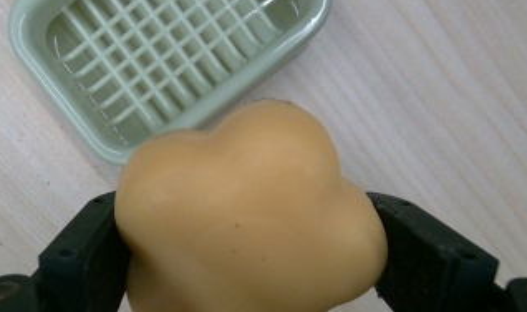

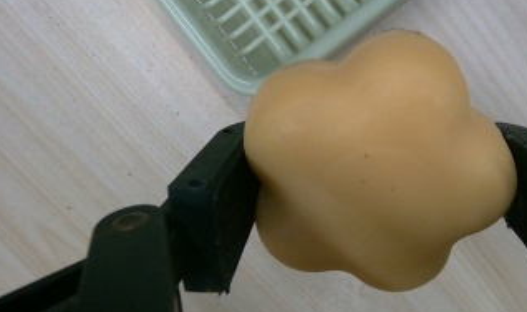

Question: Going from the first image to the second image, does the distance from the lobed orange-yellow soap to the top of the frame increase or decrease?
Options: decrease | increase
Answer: decrease

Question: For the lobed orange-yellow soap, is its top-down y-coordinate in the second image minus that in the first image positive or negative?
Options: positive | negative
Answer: negative

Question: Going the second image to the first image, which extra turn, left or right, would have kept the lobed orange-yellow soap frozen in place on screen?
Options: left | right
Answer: left

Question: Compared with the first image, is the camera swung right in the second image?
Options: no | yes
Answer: no

